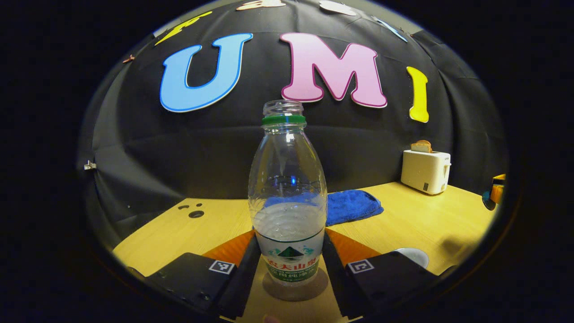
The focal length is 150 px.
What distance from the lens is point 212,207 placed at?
1.327ft

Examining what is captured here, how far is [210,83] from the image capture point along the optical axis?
0.952ft

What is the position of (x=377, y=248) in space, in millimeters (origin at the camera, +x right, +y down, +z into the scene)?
(176, 184, 188)

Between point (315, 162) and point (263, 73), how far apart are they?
0.350 m

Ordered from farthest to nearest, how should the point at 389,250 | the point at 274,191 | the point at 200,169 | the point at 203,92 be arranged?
the point at 200,169 → the point at 203,92 → the point at 389,250 → the point at 274,191

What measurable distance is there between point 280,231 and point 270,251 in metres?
0.029

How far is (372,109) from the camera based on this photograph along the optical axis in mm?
364

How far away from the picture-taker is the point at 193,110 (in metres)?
0.313

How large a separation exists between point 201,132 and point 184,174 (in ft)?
0.598

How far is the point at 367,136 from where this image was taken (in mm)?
398

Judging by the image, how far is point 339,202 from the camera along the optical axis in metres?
0.371

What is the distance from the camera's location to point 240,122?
1.141ft

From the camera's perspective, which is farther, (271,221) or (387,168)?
(387,168)

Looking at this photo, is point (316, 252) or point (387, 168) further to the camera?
point (387, 168)

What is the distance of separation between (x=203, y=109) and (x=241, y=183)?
277 mm

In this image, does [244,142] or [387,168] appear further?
[387,168]

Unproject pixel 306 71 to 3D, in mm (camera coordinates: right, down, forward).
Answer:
(54, -284, 309)

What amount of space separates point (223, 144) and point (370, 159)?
0.470 m

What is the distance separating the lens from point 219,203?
43.4 cm

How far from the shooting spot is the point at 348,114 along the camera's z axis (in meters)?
0.365

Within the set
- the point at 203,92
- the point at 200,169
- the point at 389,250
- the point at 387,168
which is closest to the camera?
the point at 389,250

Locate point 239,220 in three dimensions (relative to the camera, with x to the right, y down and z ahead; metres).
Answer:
(-0.125, 0.169, 0.345)

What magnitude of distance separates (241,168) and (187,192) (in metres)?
0.257
